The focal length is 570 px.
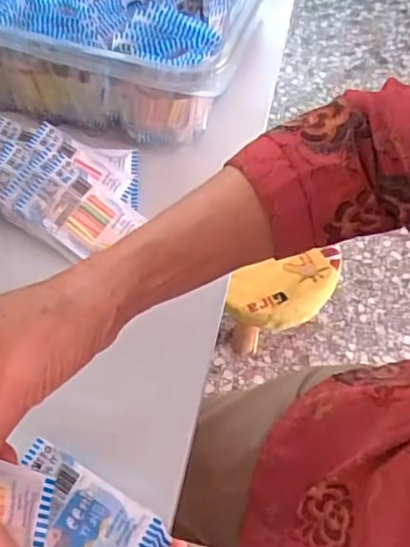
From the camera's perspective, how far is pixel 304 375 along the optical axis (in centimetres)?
58.2

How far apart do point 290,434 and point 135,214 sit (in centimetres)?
23.6

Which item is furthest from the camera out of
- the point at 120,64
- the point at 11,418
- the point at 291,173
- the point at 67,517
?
the point at 120,64

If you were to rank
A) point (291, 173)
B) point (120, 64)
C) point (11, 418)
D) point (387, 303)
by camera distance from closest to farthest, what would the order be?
point (11, 418), point (291, 173), point (120, 64), point (387, 303)

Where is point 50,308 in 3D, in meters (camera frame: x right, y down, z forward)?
(-0.072, 0.016, 0.259)

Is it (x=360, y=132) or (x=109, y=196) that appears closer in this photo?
(x=360, y=132)

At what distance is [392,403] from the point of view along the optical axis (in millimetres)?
432

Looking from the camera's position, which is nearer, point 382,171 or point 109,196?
point 382,171

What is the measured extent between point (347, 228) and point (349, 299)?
0.893 metres

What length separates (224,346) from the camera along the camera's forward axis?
1172 mm

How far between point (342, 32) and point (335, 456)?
162.2cm

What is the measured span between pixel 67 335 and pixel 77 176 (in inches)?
10.36

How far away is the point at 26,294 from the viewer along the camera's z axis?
0.864ft

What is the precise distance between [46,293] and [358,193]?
0.194 meters

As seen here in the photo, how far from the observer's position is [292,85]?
5.405 ft

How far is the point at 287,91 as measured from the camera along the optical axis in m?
1.620

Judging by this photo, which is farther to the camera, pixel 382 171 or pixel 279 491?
pixel 279 491

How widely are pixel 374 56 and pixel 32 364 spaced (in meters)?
1.711

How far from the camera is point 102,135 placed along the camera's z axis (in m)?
0.559

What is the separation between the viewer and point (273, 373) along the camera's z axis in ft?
3.775

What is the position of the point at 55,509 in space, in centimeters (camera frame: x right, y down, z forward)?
(-10.1, 15.8, 37.4)

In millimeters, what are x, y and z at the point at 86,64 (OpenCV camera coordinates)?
(-95, -166, 441)

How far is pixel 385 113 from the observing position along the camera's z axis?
0.344 metres
